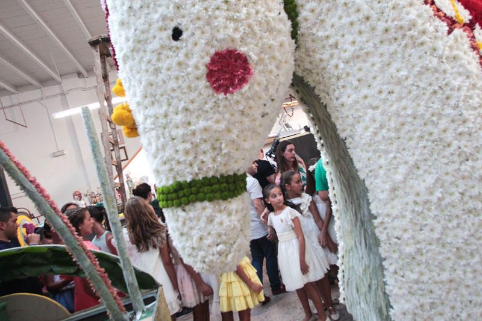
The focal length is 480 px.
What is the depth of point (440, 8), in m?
2.068
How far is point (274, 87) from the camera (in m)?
2.037
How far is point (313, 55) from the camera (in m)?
2.083
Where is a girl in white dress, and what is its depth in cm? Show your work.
Pixel: (151, 248)
Endpoints: (131, 199), (174, 319)
Size in pixels = √((174 − 131)² + (319 − 199)²) = 127 px
True size ≈ 109.4 cm
Distance = focal length × true size / size in pixels = 480 × 109.4 / 127 = 413.5 cm
